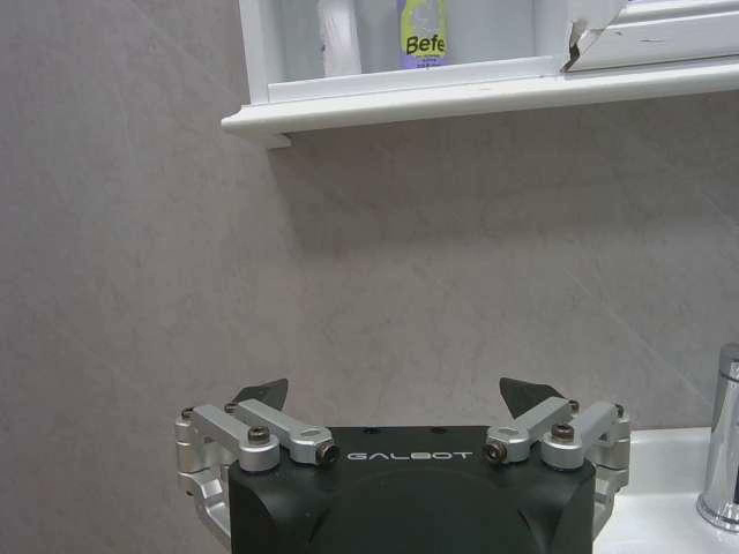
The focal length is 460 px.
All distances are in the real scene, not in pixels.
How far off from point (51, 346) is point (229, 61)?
0.424 m

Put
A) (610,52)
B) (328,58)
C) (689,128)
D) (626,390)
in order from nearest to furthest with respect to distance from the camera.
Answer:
(610,52) < (328,58) < (689,128) < (626,390)

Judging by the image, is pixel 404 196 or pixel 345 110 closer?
pixel 345 110

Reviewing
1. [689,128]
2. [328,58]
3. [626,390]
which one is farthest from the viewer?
[626,390]

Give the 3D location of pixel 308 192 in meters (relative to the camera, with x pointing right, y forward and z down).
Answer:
(-0.072, 0.525, -0.105)

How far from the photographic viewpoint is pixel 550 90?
37.3 centimetres

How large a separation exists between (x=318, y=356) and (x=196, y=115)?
31.5cm

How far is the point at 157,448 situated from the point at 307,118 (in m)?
0.473

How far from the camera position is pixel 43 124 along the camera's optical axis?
535mm

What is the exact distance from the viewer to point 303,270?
0.542 meters

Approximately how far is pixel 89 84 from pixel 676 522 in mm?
819

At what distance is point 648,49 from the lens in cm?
36.7

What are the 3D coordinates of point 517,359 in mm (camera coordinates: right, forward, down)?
(175, 542, 91)

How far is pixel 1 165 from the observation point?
1.794ft

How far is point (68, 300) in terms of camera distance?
1.869ft

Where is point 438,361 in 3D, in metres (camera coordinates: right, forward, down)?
(0.081, 0.549, 0.095)

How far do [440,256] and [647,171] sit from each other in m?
0.243

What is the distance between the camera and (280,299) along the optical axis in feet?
1.804

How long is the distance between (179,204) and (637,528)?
0.629m

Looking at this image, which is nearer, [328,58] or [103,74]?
[328,58]

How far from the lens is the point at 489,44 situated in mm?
483

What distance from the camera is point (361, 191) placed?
521 millimetres

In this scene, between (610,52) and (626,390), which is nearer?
(610,52)
